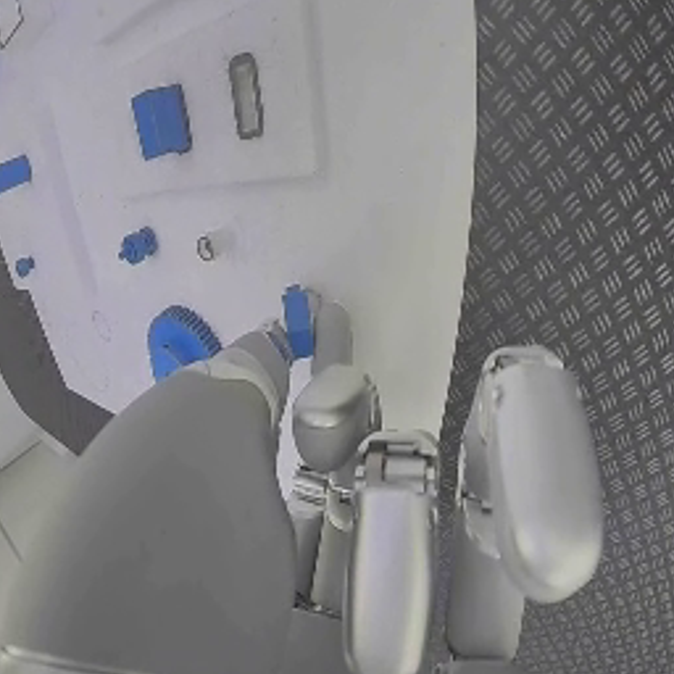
The actual distance between pixel <501, 272> and pixel <562, 338> is close to 3.0 cm.
Comparing how far pixel <151, 206> and pixel <562, 338> are from the camera, the farther is pixel <151, 206>.
Pixel <501, 272> appears at a camera distance of 12.5 cm.
The picture puts pixel <491, 275> at a depth of 12.7 cm.
The depth of pixel <427, 293> is 13.3 cm.
